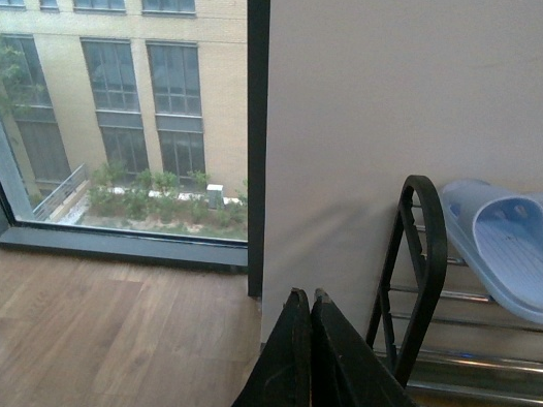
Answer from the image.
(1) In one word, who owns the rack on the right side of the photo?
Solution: Unknown.
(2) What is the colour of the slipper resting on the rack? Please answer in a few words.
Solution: Light blue.
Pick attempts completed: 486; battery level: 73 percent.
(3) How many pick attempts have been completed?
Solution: A total of 486 pick attempts have been completed.
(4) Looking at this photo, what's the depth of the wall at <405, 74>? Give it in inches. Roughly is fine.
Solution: 19 in
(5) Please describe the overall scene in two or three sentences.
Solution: The photo shows an indoor space with a wood-look floor, a plain pale wall and a large window with a dark frame. Through the window, a tan building with tall windows and some green plants can be seen. On the right, footwear rests on a rack with metal bars, and the dark tips of a gripper appear at the bottom.
